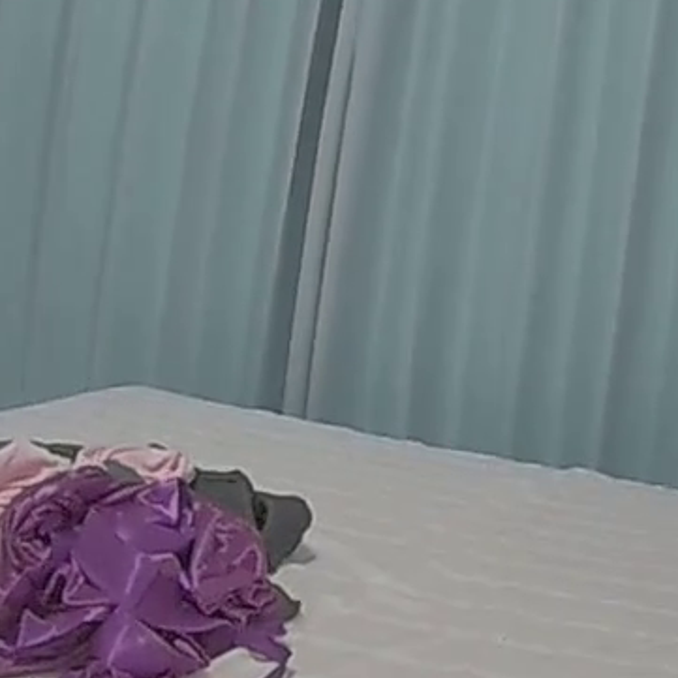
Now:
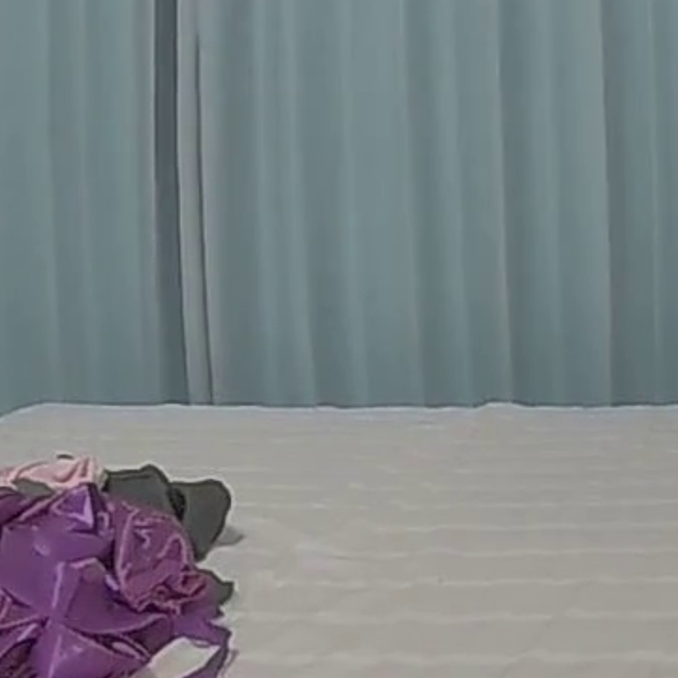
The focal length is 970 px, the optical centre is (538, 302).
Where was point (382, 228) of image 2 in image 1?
[499, 277]
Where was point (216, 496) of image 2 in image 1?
[297, 513]
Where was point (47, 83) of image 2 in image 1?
[199, 79]
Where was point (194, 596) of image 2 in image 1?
[262, 610]
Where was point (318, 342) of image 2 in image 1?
[417, 378]
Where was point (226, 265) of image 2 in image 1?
[341, 286]
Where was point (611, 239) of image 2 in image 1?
out of view
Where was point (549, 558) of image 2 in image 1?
[614, 637]
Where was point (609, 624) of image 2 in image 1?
out of view
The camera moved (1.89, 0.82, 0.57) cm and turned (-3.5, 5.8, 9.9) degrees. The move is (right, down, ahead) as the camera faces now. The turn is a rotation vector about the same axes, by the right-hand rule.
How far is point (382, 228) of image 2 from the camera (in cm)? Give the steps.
In image 1: (499, 277)
Lens distortion: small
With the camera's turn undone = (499, 277) rotated by (3.5, -5.8, -9.9) degrees = (391, 233)
Shift in x = 391 - 382 = 9 px, too small to triangulate
Estimated depth ≈ 187.0 cm
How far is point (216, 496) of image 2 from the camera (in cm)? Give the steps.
In image 1: (297, 513)
Lens distortion: too large to triangulate
Estimated depth ≈ 93.4 cm
